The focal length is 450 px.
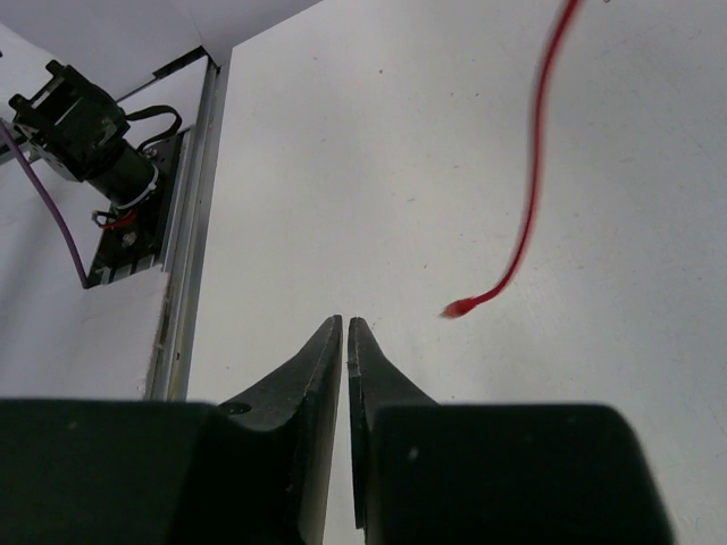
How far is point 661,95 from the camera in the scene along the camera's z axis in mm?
313

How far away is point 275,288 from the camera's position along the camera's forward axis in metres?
0.362

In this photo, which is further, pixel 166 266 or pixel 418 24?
pixel 418 24

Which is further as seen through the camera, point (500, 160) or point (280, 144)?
point (280, 144)

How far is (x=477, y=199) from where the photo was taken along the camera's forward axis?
32.9 cm

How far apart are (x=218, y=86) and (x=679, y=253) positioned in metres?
0.631

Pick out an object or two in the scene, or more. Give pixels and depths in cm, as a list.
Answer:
- metal rail (187,227): 47.3 cm

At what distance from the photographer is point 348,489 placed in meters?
0.253

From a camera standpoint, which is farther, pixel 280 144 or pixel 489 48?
pixel 280 144

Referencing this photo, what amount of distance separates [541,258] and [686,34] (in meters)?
0.223

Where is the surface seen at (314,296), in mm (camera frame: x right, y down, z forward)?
(-38, 14, 341)

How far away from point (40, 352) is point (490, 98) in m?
0.499

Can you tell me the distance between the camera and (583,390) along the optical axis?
0.232 m

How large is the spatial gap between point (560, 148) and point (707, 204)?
0.102 m

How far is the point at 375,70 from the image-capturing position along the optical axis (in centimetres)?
48.1

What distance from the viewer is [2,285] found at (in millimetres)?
560

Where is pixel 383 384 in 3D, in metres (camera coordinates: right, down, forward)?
(0.004, 0.021, 0.090)

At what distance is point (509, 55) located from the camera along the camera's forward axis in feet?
1.329
